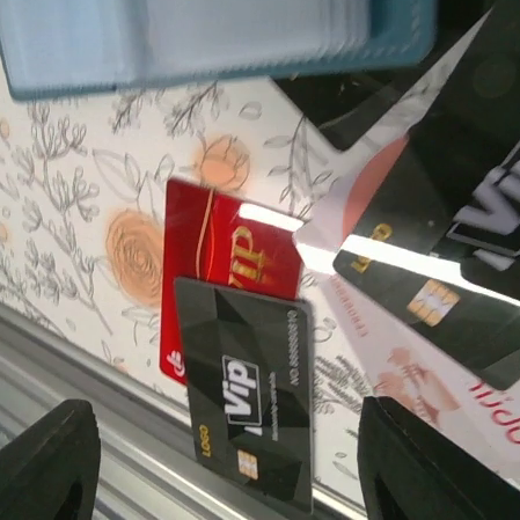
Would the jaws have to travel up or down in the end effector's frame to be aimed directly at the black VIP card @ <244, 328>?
down

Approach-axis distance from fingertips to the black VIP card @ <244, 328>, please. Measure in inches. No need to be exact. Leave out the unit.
3

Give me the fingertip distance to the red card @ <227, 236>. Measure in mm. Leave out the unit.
77

